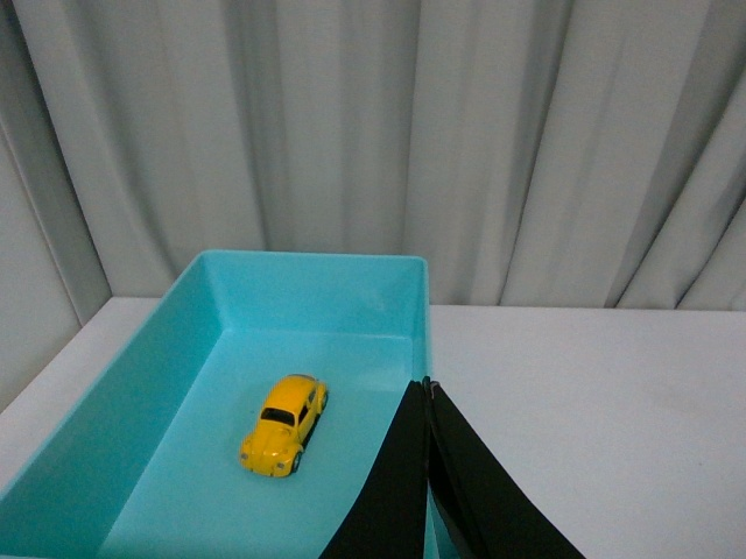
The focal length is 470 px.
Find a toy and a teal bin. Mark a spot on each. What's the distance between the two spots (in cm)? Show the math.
Toy: at (294, 407), depth ≈ 38.6 cm
Teal bin: at (138, 476), depth ≈ 37.2 cm
Offset in the image plane ≈ 13.5 cm
Depth offset = 38.6 - 37.2 = 1.4 cm
Straight-line distance = √(offset in the image plane² + depth offset²) = √(13.5² + 1.4²) = 13.6 cm
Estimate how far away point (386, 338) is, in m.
0.531
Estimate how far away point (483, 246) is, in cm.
53.7
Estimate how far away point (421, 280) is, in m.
0.463
